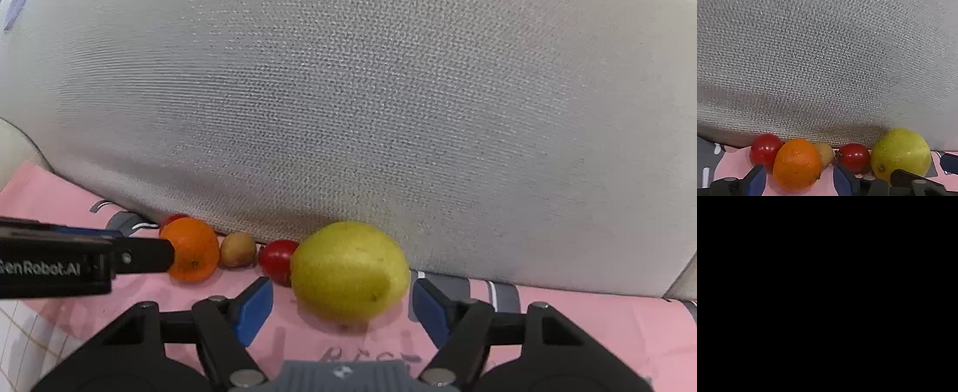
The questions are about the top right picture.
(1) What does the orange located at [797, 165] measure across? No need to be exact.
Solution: Around 4 cm, I'd say.
